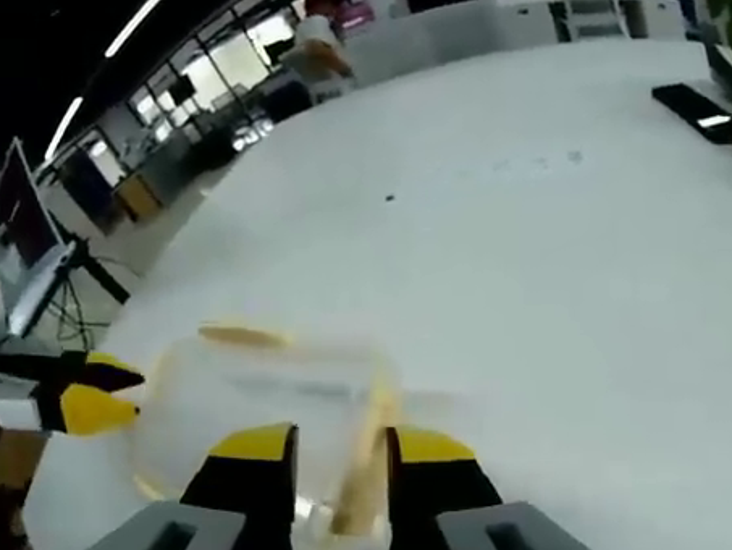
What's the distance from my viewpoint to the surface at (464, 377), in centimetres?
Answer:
19.8 cm
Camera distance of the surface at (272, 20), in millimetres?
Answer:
4099 mm
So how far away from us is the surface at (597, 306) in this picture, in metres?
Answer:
0.188 m
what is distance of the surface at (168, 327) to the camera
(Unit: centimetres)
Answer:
38.4 cm
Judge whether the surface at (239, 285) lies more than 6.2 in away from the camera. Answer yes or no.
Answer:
Yes
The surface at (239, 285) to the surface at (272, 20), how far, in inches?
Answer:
219.8 in
